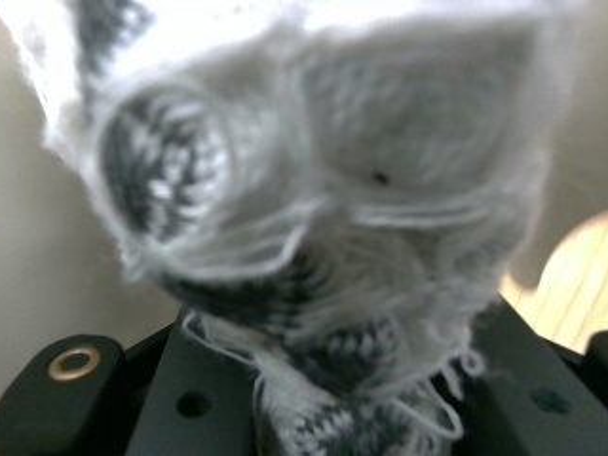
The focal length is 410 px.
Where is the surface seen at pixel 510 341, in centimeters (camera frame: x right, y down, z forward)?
(3.3, 1.8, 6.8)

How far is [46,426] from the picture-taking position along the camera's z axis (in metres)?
0.053

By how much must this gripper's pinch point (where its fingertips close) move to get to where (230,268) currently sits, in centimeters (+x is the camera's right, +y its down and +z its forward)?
(-1.5, 0.3, -5.8)

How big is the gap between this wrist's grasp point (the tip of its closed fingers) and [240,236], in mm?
61

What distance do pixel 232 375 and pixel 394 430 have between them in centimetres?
2.5

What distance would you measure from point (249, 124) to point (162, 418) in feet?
0.133

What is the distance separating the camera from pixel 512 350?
6.6 centimetres

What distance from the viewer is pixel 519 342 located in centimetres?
6.8

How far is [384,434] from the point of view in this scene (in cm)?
6.1

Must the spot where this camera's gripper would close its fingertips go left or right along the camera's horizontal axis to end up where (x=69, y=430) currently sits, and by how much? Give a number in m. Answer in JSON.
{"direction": "left", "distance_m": 0.036}

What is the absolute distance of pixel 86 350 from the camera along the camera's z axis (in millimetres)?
67

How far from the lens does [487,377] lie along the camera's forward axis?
61mm

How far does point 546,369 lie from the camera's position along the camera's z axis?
0.062m

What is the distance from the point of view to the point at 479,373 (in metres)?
0.062

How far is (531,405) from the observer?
0.056 metres

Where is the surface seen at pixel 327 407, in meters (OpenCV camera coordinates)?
(0.003, 0.026, 0.061)

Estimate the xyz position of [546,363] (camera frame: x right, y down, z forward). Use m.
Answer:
(0.037, 0.021, 0.064)
